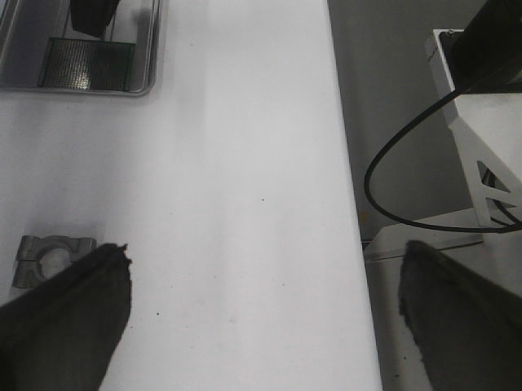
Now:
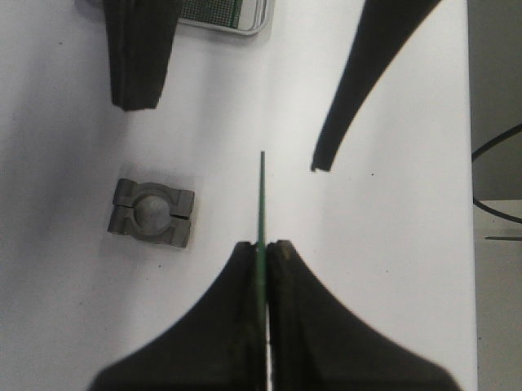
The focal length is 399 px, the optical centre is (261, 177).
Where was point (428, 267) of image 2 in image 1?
[320, 275]
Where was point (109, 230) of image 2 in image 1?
[15, 284]
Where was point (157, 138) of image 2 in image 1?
[58, 195]
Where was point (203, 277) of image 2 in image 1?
hidden
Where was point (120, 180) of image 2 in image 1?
[23, 237]
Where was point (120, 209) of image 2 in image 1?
[23, 264]
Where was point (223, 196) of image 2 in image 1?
[124, 239]
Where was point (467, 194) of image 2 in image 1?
[348, 205]
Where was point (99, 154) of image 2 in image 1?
[5, 217]
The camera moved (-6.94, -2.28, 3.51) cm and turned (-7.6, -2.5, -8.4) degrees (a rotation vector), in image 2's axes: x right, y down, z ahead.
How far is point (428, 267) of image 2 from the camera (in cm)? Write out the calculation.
Match in image 1: (320, 275)
Lens distortion: small
Without the rotation = (320, 275) rotated by (7.6, 2.5, 8.4) degrees = (325, 230)
Shift in x = 325 − 428 = -103 px
Pixels from centre = 325 − 261 = 64 px
Depth = (focal length × move right − pixels from centre × move ahead) ÷ shift = (399 × (-6.94) − 64 × 3.51) ÷ (-103) = (-2769.06 − 224.64) ÷ (-103) = -2993.7 ÷ (-103) = 29.1 cm
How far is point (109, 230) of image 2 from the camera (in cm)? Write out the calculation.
Match in image 1: (15, 284)
Lens distortion: small
Without the rotation = (15, 284) rotated by (7.6, 2.5, 8.4) degrees = (34, 193)
Shift in x = 34 − 109 = -75 px
Pixels from centre = 34 − 261 = -227 px
Depth = (focal length × move right − pixels from centre × move ahead) ÷ shift = (399 × (-6.94) − (-227) × 3.51) ÷ (-75) = (-2769.06 − (-796.77)) ÷ (-75) = -1972.29 ÷ (-75) = 26.3 cm
